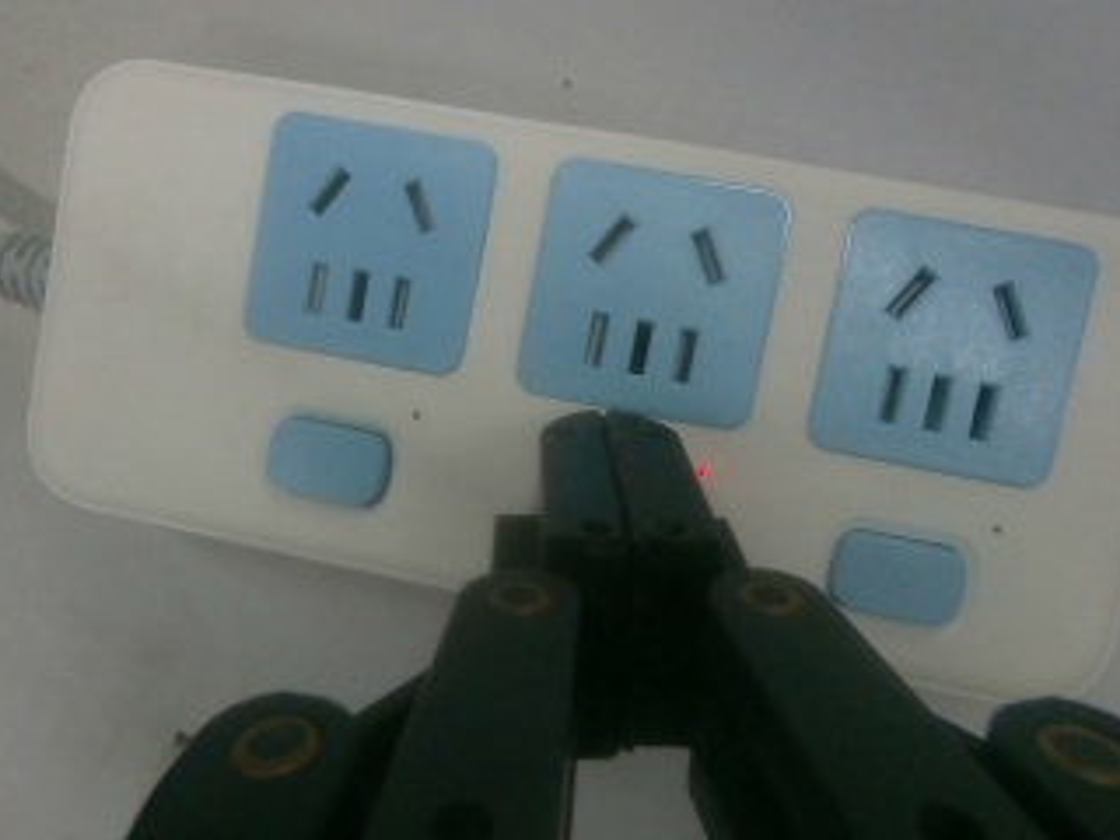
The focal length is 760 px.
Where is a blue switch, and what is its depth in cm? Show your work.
Pixel: (327, 456)
Opposite edges: (270, 446), (385, 475)
Span in the image = √((385 - 270)² + (475 - 446)²) = 119 px
True span ≈ 1.8 cm
Depth = focal length × true span / span in the image = 760 × 1.8 / 119 = 11.5 cm
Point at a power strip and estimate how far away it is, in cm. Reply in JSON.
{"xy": [372, 274], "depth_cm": 11.1}
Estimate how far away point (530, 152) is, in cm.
10.8
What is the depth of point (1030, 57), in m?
0.13
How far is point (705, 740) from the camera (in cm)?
7.5
